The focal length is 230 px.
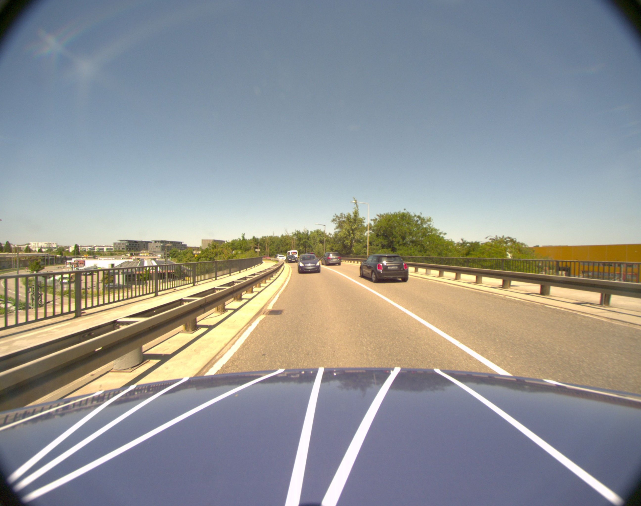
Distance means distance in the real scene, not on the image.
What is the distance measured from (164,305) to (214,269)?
17.1 ft

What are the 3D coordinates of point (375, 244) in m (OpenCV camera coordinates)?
(7.76, -1.57, 32.73)

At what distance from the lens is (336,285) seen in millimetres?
11086

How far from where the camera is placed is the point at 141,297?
7641 mm

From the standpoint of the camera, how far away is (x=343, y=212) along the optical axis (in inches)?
1781

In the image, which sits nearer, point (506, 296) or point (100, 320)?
point (100, 320)

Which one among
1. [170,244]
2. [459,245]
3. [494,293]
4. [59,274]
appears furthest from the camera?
[59,274]

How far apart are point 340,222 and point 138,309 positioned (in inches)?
1600

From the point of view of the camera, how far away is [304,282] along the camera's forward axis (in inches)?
510

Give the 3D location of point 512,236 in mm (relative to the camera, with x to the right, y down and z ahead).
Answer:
(32667, -3268, 38640)

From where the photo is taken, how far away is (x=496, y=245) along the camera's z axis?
3543cm

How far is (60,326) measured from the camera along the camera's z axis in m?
4.64

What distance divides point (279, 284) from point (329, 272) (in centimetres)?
689

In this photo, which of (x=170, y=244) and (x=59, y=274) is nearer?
(x=170, y=244)

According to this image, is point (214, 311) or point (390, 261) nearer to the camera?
point (214, 311)

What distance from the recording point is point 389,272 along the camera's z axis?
981 cm

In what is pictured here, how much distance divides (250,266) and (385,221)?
25.0 metres

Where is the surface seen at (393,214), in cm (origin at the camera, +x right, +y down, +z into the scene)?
(1317, -756, 4145)

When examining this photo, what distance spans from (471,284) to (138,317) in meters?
11.9

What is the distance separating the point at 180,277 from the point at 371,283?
8.56 meters

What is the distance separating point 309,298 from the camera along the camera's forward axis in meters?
8.41

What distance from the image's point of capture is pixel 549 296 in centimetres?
661

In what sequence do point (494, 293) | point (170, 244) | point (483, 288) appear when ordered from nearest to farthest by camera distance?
1. point (494, 293)
2. point (483, 288)
3. point (170, 244)
